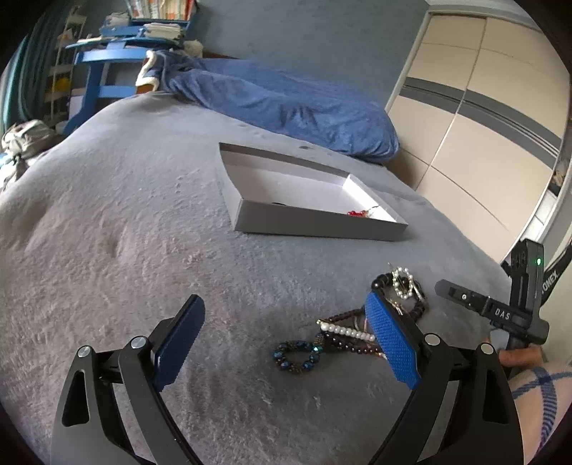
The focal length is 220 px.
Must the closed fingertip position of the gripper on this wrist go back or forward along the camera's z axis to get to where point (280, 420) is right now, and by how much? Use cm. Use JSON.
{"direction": "back", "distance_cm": 4.0}

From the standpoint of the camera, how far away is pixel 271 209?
0.685ft

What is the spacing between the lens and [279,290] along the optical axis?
175 millimetres

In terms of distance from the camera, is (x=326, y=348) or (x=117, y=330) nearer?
(x=117, y=330)

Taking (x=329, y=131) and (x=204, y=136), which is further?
(x=329, y=131)

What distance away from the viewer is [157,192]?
21.7 centimetres

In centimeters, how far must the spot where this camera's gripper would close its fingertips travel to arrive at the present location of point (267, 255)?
7.9

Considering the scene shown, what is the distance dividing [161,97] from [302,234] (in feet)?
2.656

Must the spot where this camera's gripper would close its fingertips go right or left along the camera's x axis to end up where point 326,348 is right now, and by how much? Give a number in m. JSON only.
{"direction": "right", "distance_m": 0.029}

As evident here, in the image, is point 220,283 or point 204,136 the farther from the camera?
point 204,136

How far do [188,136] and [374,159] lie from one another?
0.983 m

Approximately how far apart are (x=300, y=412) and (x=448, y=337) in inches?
8.25

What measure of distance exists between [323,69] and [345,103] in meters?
0.783

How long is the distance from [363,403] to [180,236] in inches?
7.84

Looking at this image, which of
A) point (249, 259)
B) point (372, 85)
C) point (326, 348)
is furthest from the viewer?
point (372, 85)

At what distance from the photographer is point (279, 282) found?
0.183 m

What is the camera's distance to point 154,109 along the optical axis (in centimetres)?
49.7

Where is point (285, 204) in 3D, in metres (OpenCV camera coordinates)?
(-0.001, -0.045, 0.303)

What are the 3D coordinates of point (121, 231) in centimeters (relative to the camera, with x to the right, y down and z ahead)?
(-14.5, -0.4, 15.4)

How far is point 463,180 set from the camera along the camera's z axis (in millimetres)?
1108

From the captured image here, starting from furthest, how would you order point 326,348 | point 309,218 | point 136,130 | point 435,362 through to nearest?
1. point 136,130
2. point 309,218
3. point 326,348
4. point 435,362

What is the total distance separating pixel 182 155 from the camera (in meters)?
0.323

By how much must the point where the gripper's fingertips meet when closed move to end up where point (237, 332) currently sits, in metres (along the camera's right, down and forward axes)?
(-0.031, 0.028, 0.001)

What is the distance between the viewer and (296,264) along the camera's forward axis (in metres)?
0.209

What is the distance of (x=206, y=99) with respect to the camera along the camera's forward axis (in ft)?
2.607

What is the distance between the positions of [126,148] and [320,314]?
36.6 centimetres

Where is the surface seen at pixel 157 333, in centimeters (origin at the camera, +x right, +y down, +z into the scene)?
(-5.0, 3.8, 6.9)
